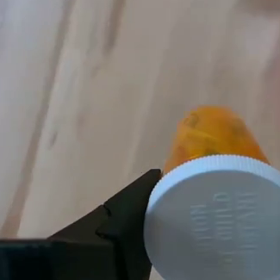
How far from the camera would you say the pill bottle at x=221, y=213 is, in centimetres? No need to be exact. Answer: ~7 centimeters
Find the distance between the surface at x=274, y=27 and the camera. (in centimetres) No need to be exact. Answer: ~22 centimeters
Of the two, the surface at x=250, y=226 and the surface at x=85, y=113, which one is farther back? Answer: the surface at x=85, y=113
